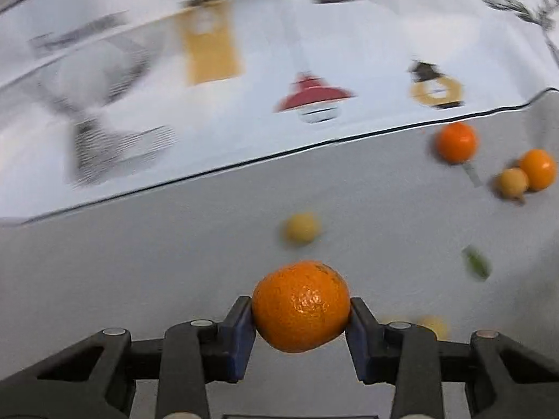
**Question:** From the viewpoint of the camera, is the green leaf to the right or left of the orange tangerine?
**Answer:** right

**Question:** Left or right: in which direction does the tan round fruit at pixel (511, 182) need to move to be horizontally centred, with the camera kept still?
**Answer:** left

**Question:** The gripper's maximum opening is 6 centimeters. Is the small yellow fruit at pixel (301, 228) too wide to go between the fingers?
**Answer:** no

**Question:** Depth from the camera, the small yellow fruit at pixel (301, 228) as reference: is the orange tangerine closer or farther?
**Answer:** closer

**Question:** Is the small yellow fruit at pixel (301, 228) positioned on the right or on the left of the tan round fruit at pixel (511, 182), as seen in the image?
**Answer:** left

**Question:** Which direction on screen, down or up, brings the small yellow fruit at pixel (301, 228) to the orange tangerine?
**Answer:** down

